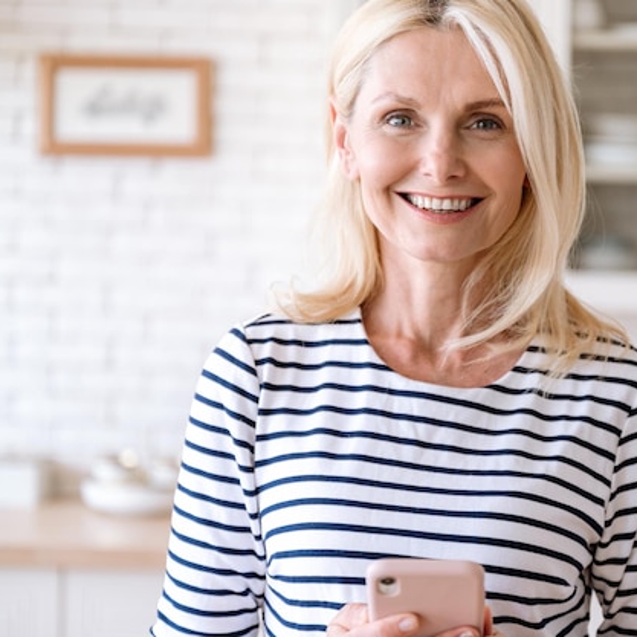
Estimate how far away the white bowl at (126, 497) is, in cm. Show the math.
Endpoints: (80, 494), (172, 504)
Actual span ≈ 21.5 cm
Span in the image = sqrt((172 - 80)^2 + (504 - 494)^2) = 93 px
Focal length ≈ 1240 px
Distance from the camera = focal length * actual span / span in the image = 1240 * 21.5 / 93 = 286.7 cm
